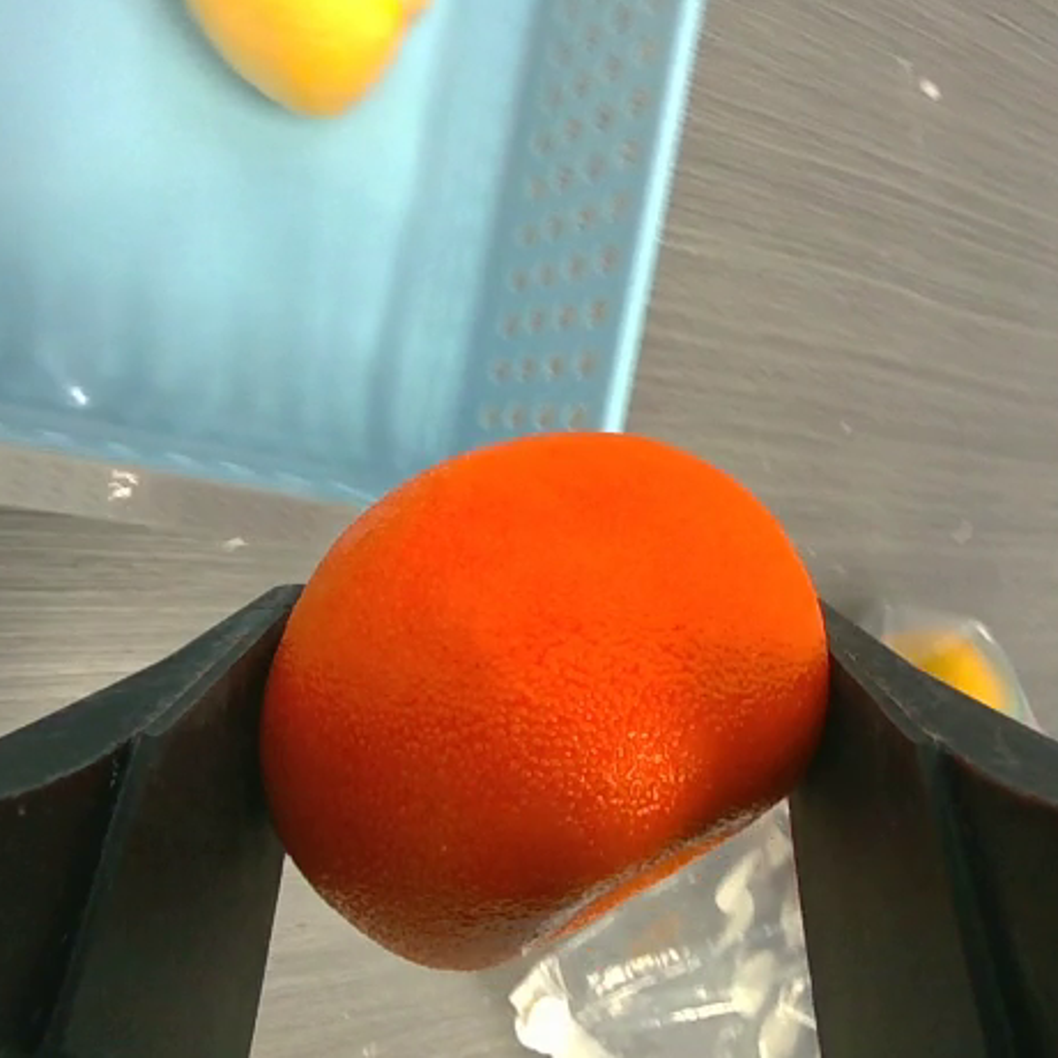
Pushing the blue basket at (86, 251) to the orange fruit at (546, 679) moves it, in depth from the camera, closer
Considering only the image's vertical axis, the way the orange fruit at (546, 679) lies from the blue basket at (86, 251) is down.
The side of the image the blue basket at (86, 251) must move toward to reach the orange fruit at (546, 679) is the right.
